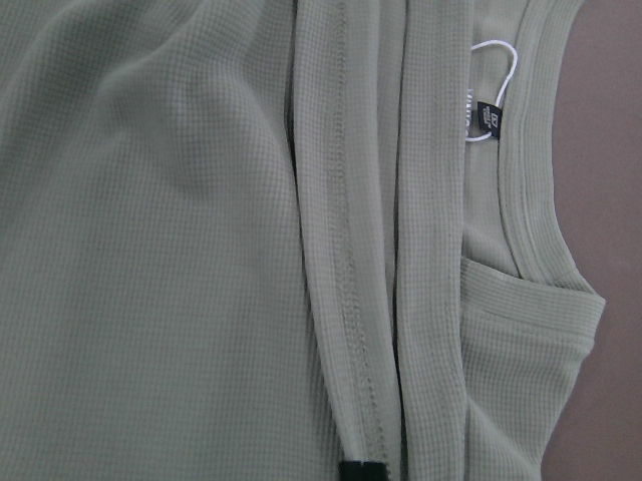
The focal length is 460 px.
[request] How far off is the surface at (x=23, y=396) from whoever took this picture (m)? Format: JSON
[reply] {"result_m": 0.168}
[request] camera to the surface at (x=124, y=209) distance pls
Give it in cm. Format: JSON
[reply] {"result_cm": 18.4}
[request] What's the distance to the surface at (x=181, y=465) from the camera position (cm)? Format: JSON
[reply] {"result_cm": 17.1}
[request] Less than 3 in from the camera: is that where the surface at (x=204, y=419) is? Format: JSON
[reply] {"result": false}
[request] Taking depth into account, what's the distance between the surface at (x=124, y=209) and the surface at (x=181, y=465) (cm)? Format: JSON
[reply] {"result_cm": 10.0}
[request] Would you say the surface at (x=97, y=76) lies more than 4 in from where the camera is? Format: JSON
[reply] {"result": true}
